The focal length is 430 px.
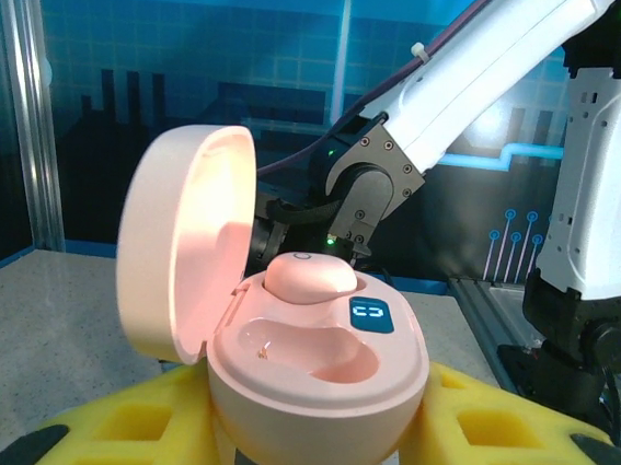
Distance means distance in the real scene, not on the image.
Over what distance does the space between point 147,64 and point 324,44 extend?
286 mm

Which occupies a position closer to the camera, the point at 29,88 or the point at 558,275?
the point at 558,275

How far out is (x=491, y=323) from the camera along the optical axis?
60.9 centimetres

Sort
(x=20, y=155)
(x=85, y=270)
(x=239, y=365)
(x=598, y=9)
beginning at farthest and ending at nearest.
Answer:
(x=20, y=155) > (x=85, y=270) > (x=598, y=9) > (x=239, y=365)

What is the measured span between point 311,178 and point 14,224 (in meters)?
0.630

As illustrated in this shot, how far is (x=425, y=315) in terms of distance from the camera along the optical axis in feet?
2.034

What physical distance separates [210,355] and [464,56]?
0.285m

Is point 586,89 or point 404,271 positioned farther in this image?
point 404,271

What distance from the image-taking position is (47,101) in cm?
70.4

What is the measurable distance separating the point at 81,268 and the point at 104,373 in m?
0.281

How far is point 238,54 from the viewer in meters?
0.665

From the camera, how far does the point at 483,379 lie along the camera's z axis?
0.490 metres

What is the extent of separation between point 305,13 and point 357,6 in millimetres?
79

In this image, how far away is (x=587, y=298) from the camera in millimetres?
372

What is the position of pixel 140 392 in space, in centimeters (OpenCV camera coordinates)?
(-2.8, 2.6, 7.0)

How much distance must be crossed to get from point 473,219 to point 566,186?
0.349 meters

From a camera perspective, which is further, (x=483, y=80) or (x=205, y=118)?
(x=205, y=118)

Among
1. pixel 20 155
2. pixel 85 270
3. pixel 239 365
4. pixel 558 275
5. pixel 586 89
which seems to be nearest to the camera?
pixel 239 365

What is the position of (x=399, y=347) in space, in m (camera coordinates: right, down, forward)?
(0.015, 0.020, 0.073)

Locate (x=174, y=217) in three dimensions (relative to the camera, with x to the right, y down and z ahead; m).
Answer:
(-0.018, -0.002, 0.058)

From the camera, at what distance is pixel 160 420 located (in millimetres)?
67

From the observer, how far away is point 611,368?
0.386m

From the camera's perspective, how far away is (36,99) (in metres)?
0.693
